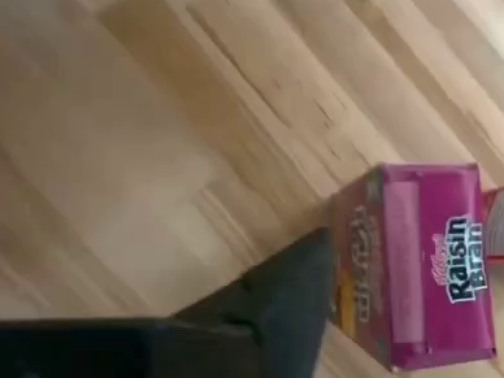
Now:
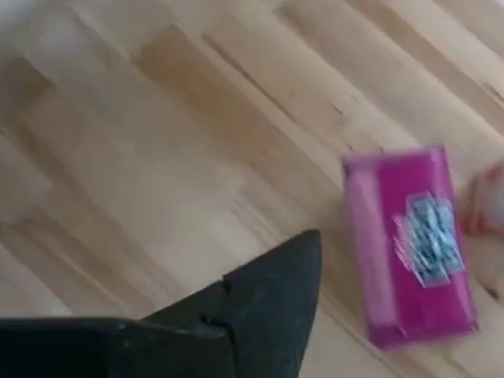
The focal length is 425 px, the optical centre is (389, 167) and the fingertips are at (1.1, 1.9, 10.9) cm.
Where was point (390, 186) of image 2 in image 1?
[428, 198]
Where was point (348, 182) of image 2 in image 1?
[383, 189]
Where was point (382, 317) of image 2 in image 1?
[408, 335]
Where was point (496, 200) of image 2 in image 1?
[492, 227]
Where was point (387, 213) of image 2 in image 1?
[423, 225]
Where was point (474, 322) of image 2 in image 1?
[493, 347]
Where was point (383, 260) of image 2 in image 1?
[415, 272]
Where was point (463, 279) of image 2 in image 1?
[484, 303]
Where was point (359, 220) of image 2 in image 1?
[392, 228]
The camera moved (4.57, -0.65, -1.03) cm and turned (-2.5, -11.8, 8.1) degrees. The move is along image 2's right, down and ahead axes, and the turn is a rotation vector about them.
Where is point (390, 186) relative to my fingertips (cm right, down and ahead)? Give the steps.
In image 1: (428, 198)
Lens distortion: small
Without the rotation = (428, 198) rotated by (2.5, 11.8, -8.1) degrees = (522, 168)
Disparity in x = 522 - 390 = 132 px
Pixels from centre = 522 - 389 = 133 px
Depth = (focal length * move right - pixels from centre * move ahead) / disparity = (425 * 4.57 - 133 * (-1.03)) / 132 = (1942.25 - (-136.99)) / 132 = 2079.24 / 132 = 15.8 cm
Right of the camera = (x - centre x) * depth / focal length = (390 - 389) * 15.8 / 425 = 0.0 cm
Down from the camera = (y - centre y) * depth / focal length = (186 - 167) * 15.8 / 425 = 0.7 cm
Offset = (right, down, depth) - fingertips = (0.0, 0.7, 15.8) - (1.1, 1.9, 10.9) = (-1.1, -1.2, 4.9) cm
If I closed now, would that point be between the fingertips? no
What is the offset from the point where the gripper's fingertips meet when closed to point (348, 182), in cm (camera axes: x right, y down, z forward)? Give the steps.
In image 1: (383, 189)
Lens distortion: small
Without the rotation = (383, 189) rotated by (2.5, 11.8, -8.1) degrees = (473, 165)
Disparity in x = 473 - 348 = 125 px
Pixels from centre = 473 - 389 = 84 px
Depth = (focal length * move right - pixels from centre * move ahead) / disparity = (425 * 4.57 - 84 * (-1.03)) / 125 = (1942.25 - (-86.52)) / 125 = 2028.77 / 125 = 16.2 cm
Right of the camera = (x - centre x) * depth / focal length = (348 - 389) * 16.2 / 425 = -1.6 cm
Down from the camera = (y - centre y) * depth / focal length = (182 - 167) * 16.2 / 425 = 0.6 cm
Offset = (right, down, depth) - fingertips = (-1.6, 0.6, 16.2) - (1.1, 1.9, 10.9) = (-2.7, -1.3, 5.3) cm
If I closed now, would that point be between the fingertips? no
